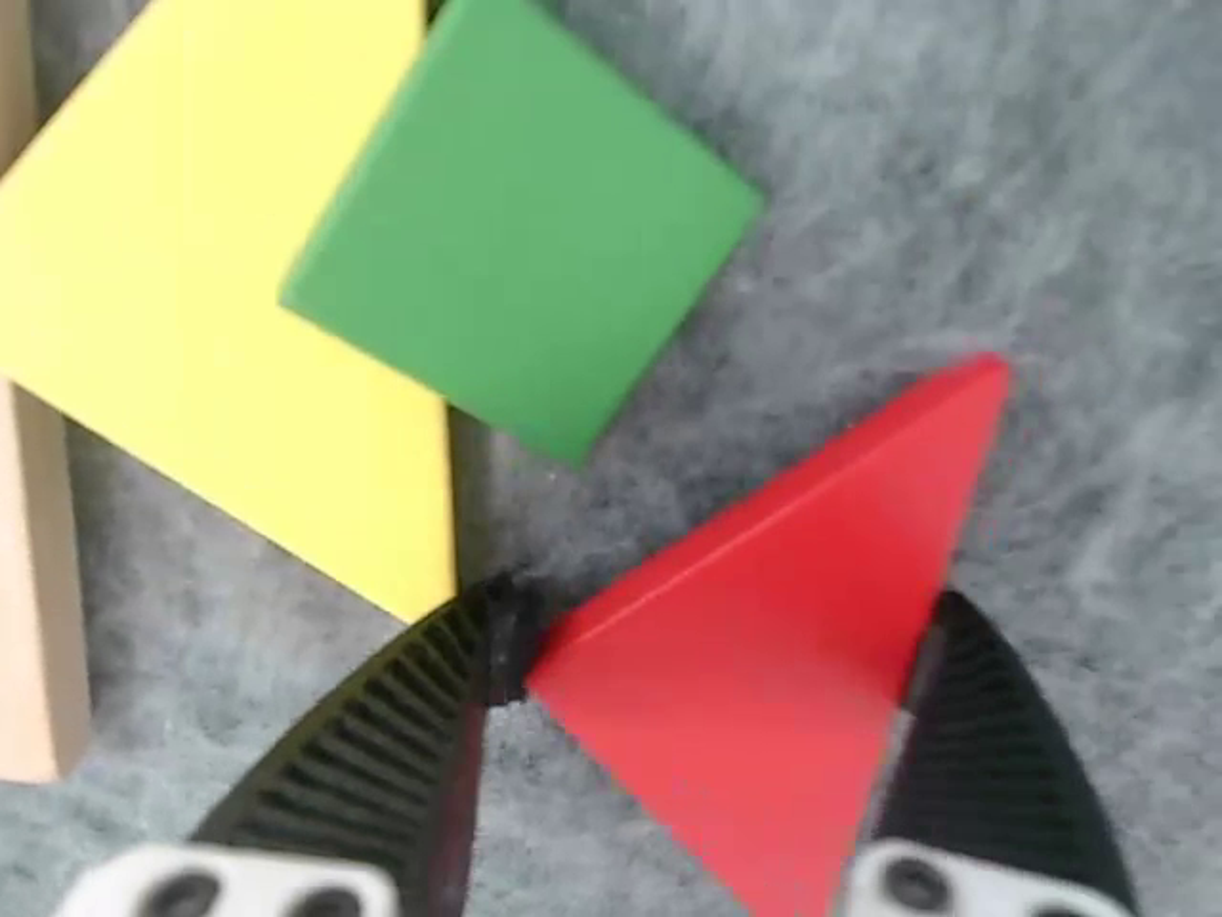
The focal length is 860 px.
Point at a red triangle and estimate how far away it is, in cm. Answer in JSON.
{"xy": [764, 575], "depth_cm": 10.2}
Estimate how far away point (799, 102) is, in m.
0.091
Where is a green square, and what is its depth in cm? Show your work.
Position in the image: (526, 218)
Endpoints: (372, 132), (685, 316)
Size in the image = sqrt((685 - 372)^2 + (316 - 132)^2) = 363 px
Actual size ≈ 3.6 cm
Depth = focal length * actual size / size in the image = 860 * 3.6 / 363 = 8.5 cm
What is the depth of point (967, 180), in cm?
9.4
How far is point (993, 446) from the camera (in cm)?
10.7
